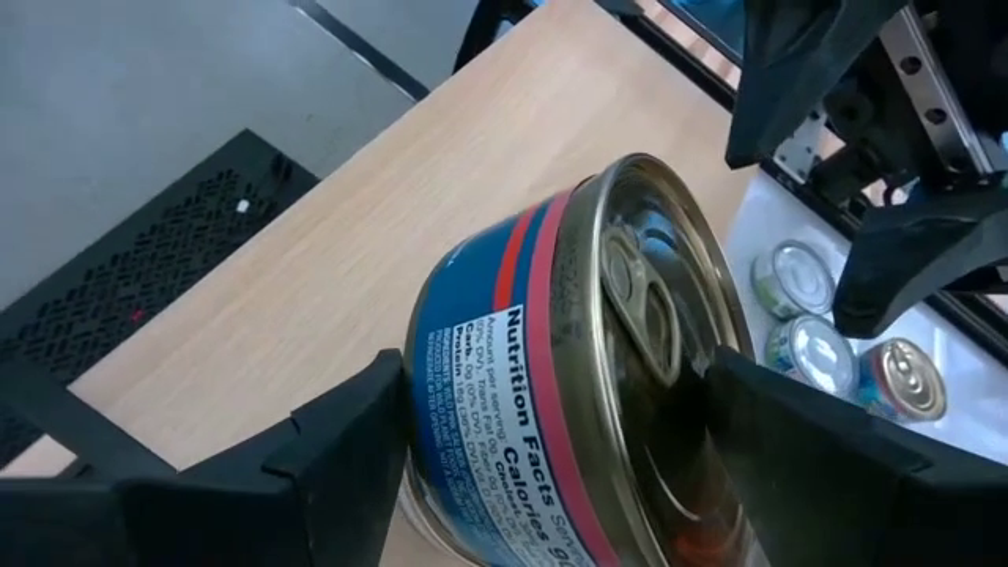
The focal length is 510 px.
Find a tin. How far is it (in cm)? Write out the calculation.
Pixel: (793, 277)
Edges: (775, 247), (807, 312)
Apparent size = √((807 − 775)² + (312 − 247)²) = 72 px
Actual size ≈ 7.7 cm
Distance = focal length × actual size / apparent size = 510 × 7.7 / 72 = 54.5 cm
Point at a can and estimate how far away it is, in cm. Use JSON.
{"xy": [901, 388], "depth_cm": 48.8}
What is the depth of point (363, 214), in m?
0.216
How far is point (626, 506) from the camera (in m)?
0.078
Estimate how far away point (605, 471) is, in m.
0.077
